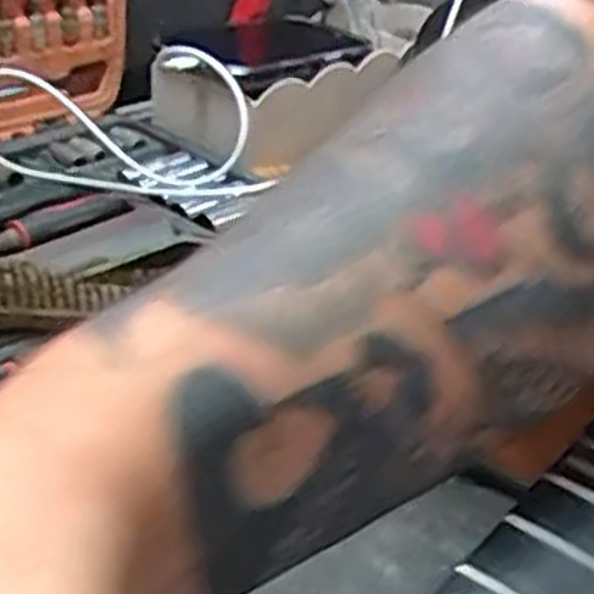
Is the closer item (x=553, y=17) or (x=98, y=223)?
(x=553, y=17)

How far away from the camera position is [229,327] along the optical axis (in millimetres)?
178

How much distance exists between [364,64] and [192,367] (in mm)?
524

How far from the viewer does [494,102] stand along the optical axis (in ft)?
0.760

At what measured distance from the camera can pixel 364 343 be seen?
193 millimetres

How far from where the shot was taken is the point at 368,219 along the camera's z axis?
20.8 centimetres

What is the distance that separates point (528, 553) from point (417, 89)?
4.46 inches

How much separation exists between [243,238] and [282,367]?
0.112ft

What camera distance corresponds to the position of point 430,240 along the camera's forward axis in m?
0.208

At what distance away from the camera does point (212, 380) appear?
0.558 feet

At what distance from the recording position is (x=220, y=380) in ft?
0.562

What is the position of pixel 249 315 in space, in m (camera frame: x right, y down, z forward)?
(-0.009, 0.004, 0.183)

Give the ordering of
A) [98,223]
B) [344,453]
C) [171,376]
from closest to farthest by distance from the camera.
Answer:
[171,376]
[344,453]
[98,223]

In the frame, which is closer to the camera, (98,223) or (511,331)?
(511,331)

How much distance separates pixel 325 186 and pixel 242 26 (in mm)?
503

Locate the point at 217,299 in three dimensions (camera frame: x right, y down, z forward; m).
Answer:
(-0.015, 0.001, 0.183)

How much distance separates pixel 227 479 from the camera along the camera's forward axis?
0.175m

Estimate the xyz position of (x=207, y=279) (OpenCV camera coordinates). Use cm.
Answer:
(-1.7, -0.3, 19.0)

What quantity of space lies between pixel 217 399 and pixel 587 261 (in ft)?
0.331

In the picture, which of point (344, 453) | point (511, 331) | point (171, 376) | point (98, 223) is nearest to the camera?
point (171, 376)

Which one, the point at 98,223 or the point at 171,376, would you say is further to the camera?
the point at 98,223

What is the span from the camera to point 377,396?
0.639 ft

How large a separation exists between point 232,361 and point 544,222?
86 millimetres
